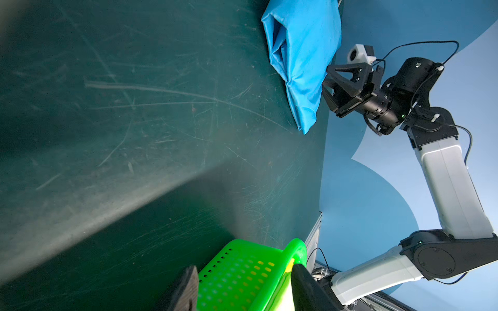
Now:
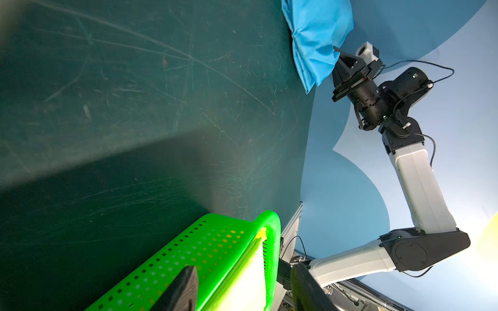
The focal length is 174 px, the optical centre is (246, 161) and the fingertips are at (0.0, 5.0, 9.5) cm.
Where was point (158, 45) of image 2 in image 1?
[187, 96]
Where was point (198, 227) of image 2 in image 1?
[224, 256]
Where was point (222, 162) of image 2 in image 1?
[245, 188]
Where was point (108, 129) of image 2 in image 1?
[147, 179]
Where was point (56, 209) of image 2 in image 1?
[106, 257]
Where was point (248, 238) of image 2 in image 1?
[279, 272]
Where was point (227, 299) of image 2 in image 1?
out of view
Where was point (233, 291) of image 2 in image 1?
out of view
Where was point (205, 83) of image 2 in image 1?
[228, 120]
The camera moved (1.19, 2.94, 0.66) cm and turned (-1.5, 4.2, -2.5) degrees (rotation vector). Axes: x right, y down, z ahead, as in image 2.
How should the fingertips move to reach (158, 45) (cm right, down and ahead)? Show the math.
In image 1: (187, 96)
Lens distortion: small
With the camera's turn undone = (187, 96) rotated by (1.5, -4.2, 2.5) degrees = (175, 86)
Parallax in y = 86 - 45 = 41 px
Pixels from centre = 86 - 161 = -75 px
Depth = (focal length * move down - pixels from centre * move ahead) / parallax = (174 * 2.94 - (-75) * 0.66) / 41 = (511.56 - (-49.5)) / 41 = 561.06 / 41 = 13.7 cm
Right of the camera ~ -7.0 cm
Down from the camera ~ -8.6 cm
Offset = (right, down, depth) - fingertips = (-7.0, -8.6, 13.7) - (0.0, 5.0, 9.5) = (-7.0, -13.6, 4.2) cm
Would closing now pinch that exact spot? no
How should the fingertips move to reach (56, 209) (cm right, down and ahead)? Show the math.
In image 1: (106, 257)
Lens distortion: small, but non-square pixels can throw off triangulation
Depth by eye ~ 12.0 cm
Right of the camera ~ -13.2 cm
Down from the camera ~ 3.1 cm
Offset = (right, down, depth) - fingertips = (-13.2, 3.1, 12.0) - (0.0, 5.0, 9.5) = (-13.2, -1.9, 2.5) cm
Would closing now pinch that exact spot? no
